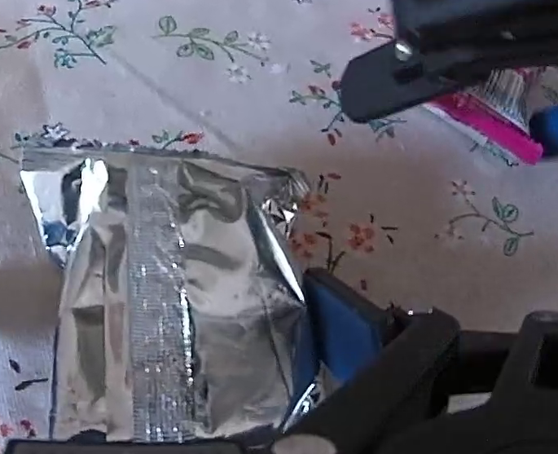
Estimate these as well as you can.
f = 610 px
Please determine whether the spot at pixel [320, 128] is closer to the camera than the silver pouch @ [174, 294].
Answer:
No.
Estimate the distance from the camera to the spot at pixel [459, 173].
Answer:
0.212 meters.
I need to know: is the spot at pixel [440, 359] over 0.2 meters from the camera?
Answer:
No.
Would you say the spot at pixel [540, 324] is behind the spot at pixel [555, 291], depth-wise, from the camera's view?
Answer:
No.
